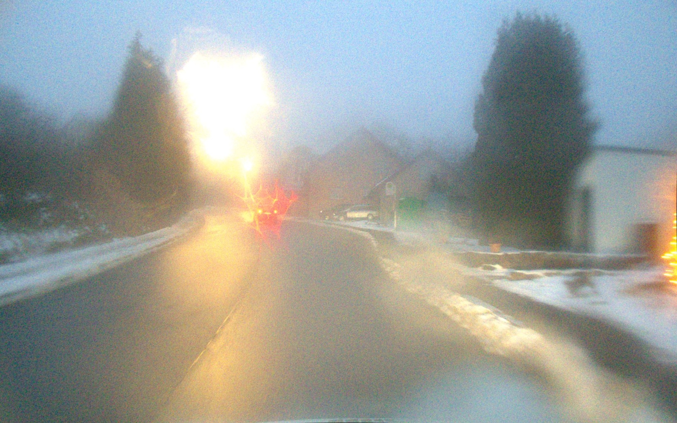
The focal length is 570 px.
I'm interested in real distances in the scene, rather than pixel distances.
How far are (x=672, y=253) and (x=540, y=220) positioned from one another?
10929mm

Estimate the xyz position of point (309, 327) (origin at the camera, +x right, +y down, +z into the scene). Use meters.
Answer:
(-0.45, 1.48, 7.45)

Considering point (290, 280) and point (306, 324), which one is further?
point (290, 280)

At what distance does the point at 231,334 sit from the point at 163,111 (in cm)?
3091

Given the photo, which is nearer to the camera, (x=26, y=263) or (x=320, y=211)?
(x=26, y=263)

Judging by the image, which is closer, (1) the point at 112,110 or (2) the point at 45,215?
(2) the point at 45,215

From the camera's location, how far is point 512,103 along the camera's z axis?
857 inches

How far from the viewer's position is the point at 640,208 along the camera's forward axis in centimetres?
1625

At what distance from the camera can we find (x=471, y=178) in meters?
23.1

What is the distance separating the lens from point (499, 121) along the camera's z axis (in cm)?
2232

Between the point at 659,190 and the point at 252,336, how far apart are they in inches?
541

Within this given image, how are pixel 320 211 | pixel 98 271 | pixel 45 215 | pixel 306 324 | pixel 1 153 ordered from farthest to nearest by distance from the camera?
pixel 320 211, pixel 45 215, pixel 1 153, pixel 98 271, pixel 306 324

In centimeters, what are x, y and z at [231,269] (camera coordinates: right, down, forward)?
(-287, 150, 1456)

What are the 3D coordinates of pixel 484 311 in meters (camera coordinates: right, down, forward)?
(1.98, 1.39, 8.01)

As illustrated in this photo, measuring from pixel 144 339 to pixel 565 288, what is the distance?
7461 mm

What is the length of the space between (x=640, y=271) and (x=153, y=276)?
10.4 metres

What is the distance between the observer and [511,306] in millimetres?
9080

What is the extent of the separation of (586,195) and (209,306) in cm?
1650

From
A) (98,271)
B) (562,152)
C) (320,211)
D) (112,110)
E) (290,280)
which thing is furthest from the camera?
(320,211)

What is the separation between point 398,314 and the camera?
8465 millimetres

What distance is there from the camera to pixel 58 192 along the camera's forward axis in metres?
18.2

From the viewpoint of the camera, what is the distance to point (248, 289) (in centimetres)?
1093

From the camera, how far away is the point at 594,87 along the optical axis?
21864 millimetres
